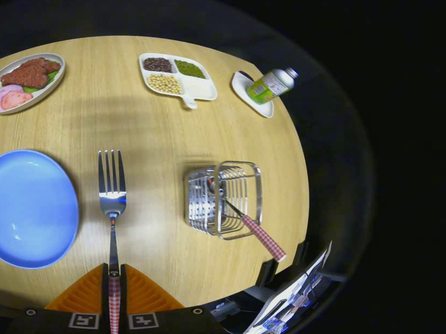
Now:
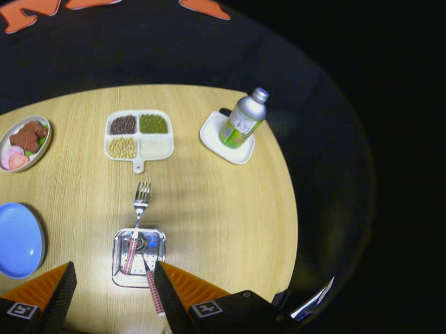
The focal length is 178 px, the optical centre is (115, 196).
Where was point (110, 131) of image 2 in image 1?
[146, 68]
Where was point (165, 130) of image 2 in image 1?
[203, 76]
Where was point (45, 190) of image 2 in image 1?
[63, 129]
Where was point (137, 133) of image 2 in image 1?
[178, 74]
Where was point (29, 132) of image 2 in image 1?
[32, 68]
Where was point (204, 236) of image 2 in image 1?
[254, 180]
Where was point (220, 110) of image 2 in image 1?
[239, 72]
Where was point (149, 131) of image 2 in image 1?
[188, 74]
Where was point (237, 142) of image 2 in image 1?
[265, 99]
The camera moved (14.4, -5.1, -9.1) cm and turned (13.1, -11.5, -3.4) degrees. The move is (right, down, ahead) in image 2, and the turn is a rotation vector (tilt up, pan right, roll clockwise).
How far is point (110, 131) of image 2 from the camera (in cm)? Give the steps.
Match in image 1: (146, 68)
Lens distortion: too large to triangulate
Estimated depth ≈ 39.5 cm
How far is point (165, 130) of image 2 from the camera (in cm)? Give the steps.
Match in image 1: (203, 76)
Lens distortion: too large to triangulate
Estimated depth ≈ 37.0 cm
